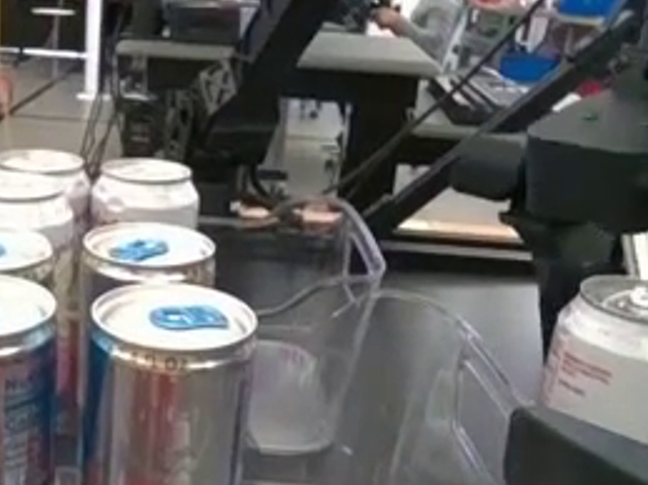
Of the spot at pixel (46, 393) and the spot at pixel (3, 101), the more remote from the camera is the spot at pixel (3, 101).
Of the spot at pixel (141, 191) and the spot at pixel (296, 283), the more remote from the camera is the spot at pixel (296, 283).
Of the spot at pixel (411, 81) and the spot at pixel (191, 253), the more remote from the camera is the spot at pixel (411, 81).
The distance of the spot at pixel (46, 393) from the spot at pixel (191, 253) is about 8.8 centimetres.
